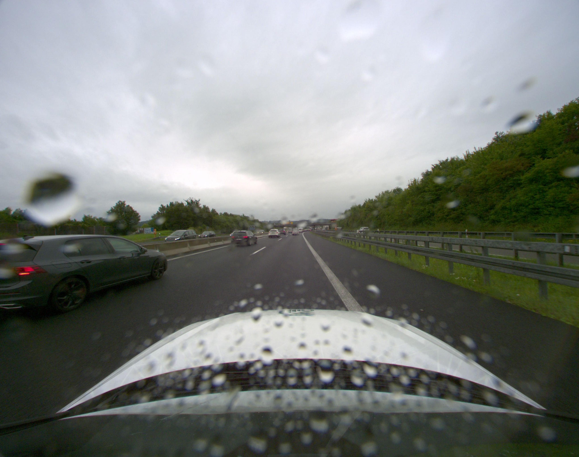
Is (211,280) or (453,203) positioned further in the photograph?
(453,203)

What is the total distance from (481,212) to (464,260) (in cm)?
2584

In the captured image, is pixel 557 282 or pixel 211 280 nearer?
pixel 557 282

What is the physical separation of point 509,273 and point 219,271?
8.19 meters

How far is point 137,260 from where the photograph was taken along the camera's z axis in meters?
5.92

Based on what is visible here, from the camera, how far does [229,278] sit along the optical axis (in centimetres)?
680

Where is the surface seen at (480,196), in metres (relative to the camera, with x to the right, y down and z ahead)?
(22.18, -3.54, 25.68)

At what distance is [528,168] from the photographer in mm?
22275

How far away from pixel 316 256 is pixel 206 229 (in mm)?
66142

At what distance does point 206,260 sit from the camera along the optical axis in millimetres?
11147

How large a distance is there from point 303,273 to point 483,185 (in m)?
28.7

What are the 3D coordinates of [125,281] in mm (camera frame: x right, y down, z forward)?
(-4308, 1366, 5564)

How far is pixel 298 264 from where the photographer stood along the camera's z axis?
30.8ft

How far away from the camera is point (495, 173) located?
23978 millimetres

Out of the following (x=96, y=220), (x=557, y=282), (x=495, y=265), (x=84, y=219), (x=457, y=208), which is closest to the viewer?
(x=557, y=282)

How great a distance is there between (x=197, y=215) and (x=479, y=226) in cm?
6357

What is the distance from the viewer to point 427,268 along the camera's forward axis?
25.3 ft

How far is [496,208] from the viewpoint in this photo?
23.6m

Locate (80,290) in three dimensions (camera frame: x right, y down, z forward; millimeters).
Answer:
(-4309, 1256, 4377)

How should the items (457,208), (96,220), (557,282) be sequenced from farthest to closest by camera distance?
(96,220), (457,208), (557,282)

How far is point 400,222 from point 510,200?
24960 millimetres

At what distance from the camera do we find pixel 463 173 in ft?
110

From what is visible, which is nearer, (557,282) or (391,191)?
(557,282)
